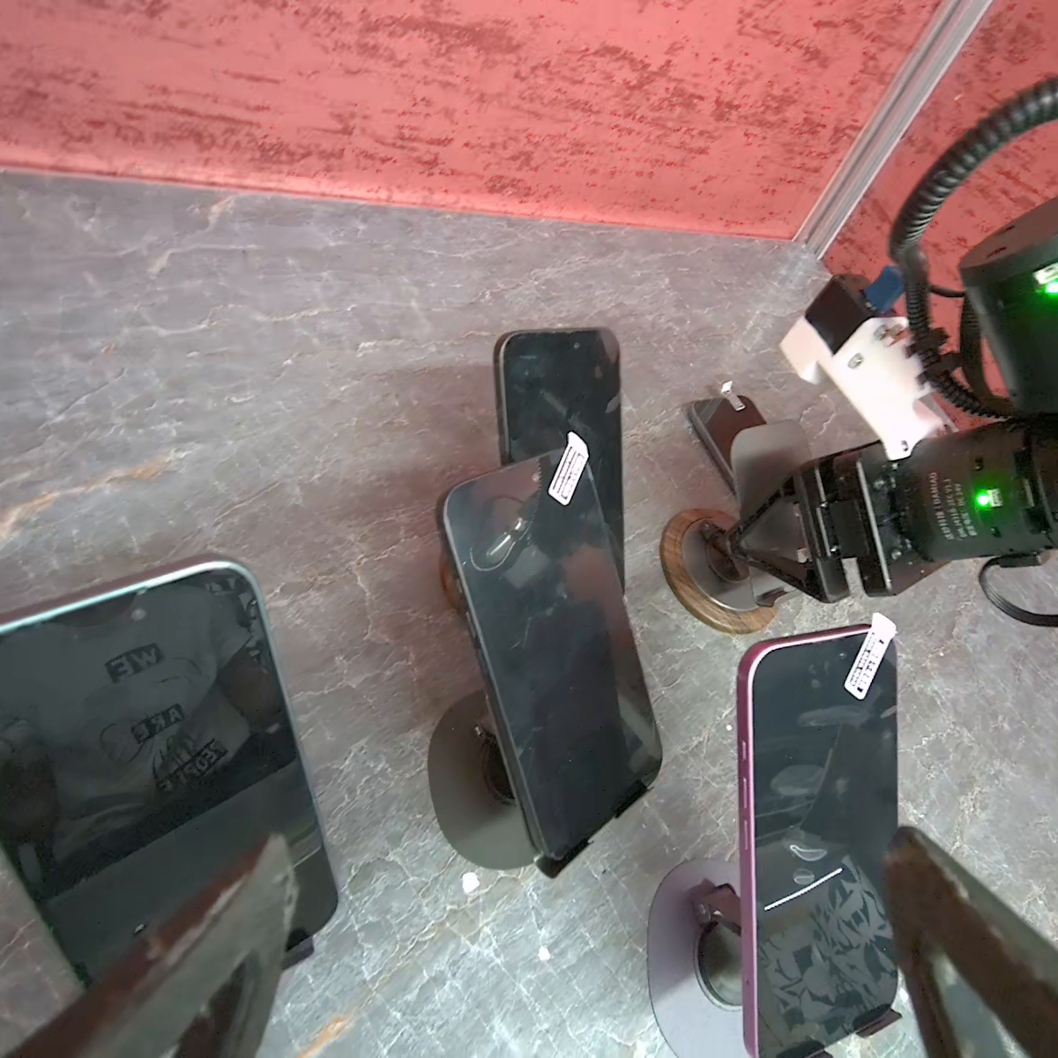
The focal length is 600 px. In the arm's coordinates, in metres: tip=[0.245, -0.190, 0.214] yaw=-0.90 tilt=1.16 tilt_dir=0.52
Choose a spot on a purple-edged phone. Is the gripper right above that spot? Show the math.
Purple-edged phone: pixel (815, 736)
Where the gripper would land: (416, 969)
Offset right in the picture ~ 0.115 m
Offset up in the picture ~ 0.058 m
Picture right, in the arm's axes = (cos(yaw), sin(yaw)) = (cos(-0.90), sin(-0.90)) = (0.622, -0.783)
Picture up, in the arm's axes = (-sin(yaw), cos(yaw)) = (0.783, 0.622)
Move = offset right * picture right + offset up * picture up = 0.115 * (0.622, -0.783) + 0.058 * (0.783, 0.622) = (0.117, -0.054) m
Target = tip + move = (0.245, -0.190) + (0.117, -0.054) = (0.362, -0.244) m
Distance to move = sqrt(0.117**2 + (-0.054)**2) = 0.129 m
Lined up (within 0.02 m)? 0.129 >= 0.02, so no
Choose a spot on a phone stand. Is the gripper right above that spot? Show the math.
Phone stand: pixel (480, 817)
Where the gripper would land: (416, 969)
Offset right in the picture ~ 0.021 m
Offset up in the picture ~ 0.056 m
Picture right, in the arm's axes = (cos(yaw), sin(yaw)) = (cos(-0.90), sin(-0.90)) = (0.622, -0.783)
Picture up, in the arm's axes = (-sin(yaw), cos(yaw)) = (0.783, 0.622)
Move = offset right * picture right + offset up * picture up = 0.021 * (0.622, -0.783) + 0.056 * (0.783, 0.622) = (0.057, 0.018) m
Target = tip + move = (0.245, -0.190) + (0.057, 0.018) = (0.302, -0.172) m
Distance to move = sqrt(0.057**2 + 0.018**2) = 0.060 m
Lined up (within 0.02 m)? 0.060 >= 0.02, so no
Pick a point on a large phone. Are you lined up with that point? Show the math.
Large phone: pixel (104, 711)
Where the gripper would land: (416, 969)
Offset right in the picture ~ -0.102 m
Offset up in the picture ~ 0.044 m
Picture right, in the arm's axes = (cos(yaw), sin(yaw)) = (cos(-0.90), sin(-0.90)) = (0.622, -0.783)
Picture up, in the arm's axes = (-sin(yaw), cos(yaw)) = (0.783, 0.622)
Move = offset right * picture right + offset up * picture up = -0.102 * (0.622, -0.783) + 0.044 * (0.783, 0.622) = (-0.029, 0.107) m
Target = tip + move = (0.245, -0.190) + (-0.029, 0.107) = (0.216, -0.083) m
Distance to move = sqrt((-0.029)**2 + 0.107**2) = 0.111 m
Lined up (within 0.02 m)? 0.111 >= 0.02, so no
